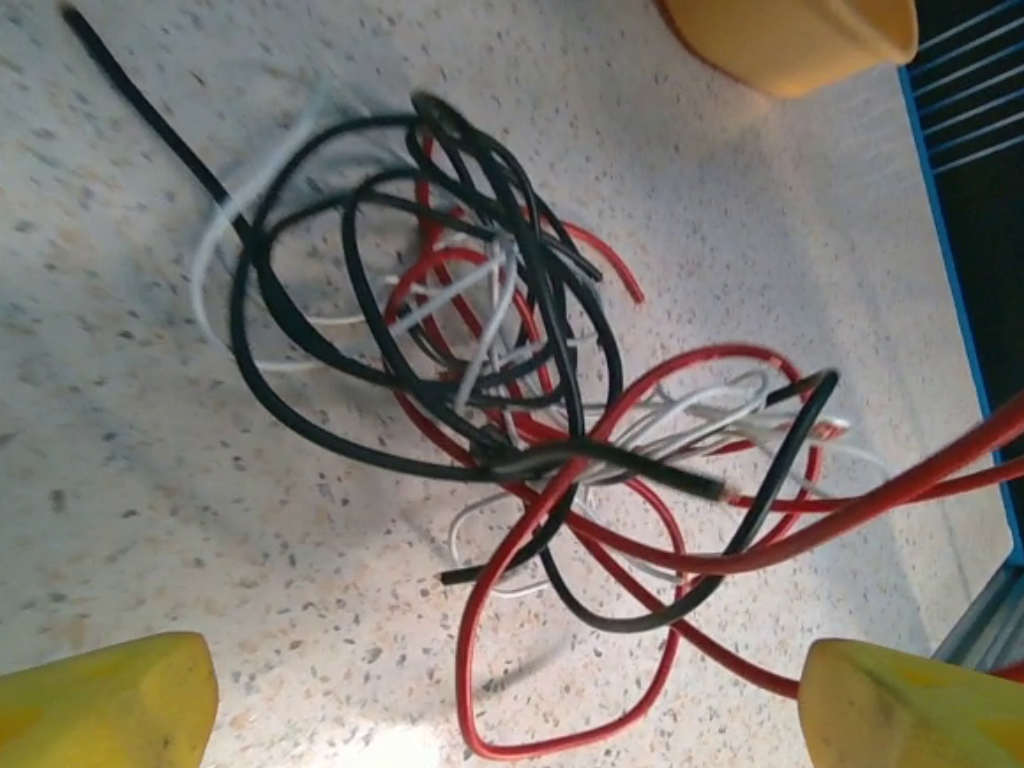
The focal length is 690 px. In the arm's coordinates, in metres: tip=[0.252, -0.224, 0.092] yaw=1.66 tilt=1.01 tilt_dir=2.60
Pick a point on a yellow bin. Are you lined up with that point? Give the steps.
Yellow bin: pixel (788, 48)
Spot straight below the gripper: (263, 651)
Gap right in the image: about 0.203 m
Gap up in the image: about 0.264 m
Image right, in the arm's axes = (cos(yaw), sin(yaw)) = (cos(1.66), sin(1.66)) = (-0.089, 0.996)
Image up, in the arm's axes = (-sin(yaw), cos(yaw)) = (-0.996, -0.089)
Move = gap right * image right + gap up * image up = 0.203 * (-0.089, 0.996) + 0.264 * (-0.996, -0.089) = (-0.281, 0.179) m
Goal = tip + move = (0.252, -0.224) + (-0.281, 0.179) = (-0.029, -0.045) m
Distance to move = sqrt((-0.281)^2 + 0.179^2) = 0.333 m
Lined up (within 0.02 m)? 0.333 >= 0.02, so no
